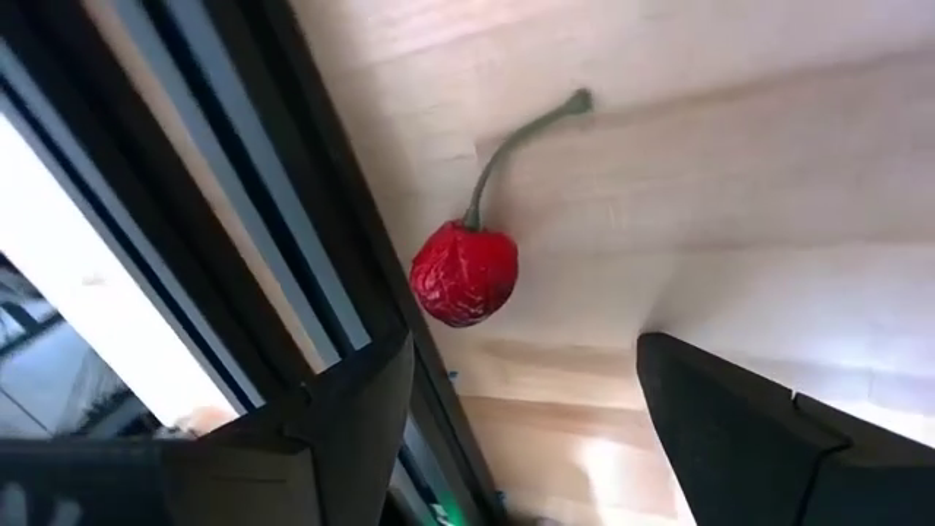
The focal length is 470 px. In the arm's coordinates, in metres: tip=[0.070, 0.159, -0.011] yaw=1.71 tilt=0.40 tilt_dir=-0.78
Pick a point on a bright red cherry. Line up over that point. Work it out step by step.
Bright red cherry: pixel (465, 273)
Where the gripper would land: (523, 328)
Gap right in the picture ≈ -0.010 m
Gap up in the picture ≈ 0.022 m
Picture right, in the arm's axes = (cos(yaw), sin(yaw)) = (cos(1.71), sin(1.71)) = (-0.139, 0.990)
Picture up, in the arm's axes = (-sin(yaw), cos(yaw)) = (-0.990, -0.139)
Move = gap right × picture right + gap up × picture up = -0.010 × (-0.139, 0.990) + 0.022 × (-0.990, -0.139) = (-0.020, -0.013) m
Goal = tip + move = (0.070, 0.159) + (-0.020, -0.013) = (0.050, 0.146) m
Length of the move = √((-0.020)² + (-0.013)²) = 0.024 m
Lined up to begin with (within 0.02 m)? 0.024 ≥ 0.02, so no
